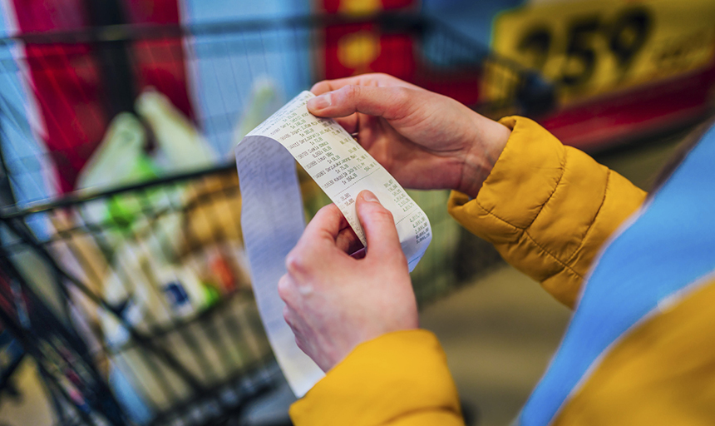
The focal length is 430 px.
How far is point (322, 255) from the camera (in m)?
0.253
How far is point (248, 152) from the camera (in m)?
0.306
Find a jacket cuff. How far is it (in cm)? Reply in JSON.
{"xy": [513, 183], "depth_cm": 33.3}
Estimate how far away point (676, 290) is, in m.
0.187
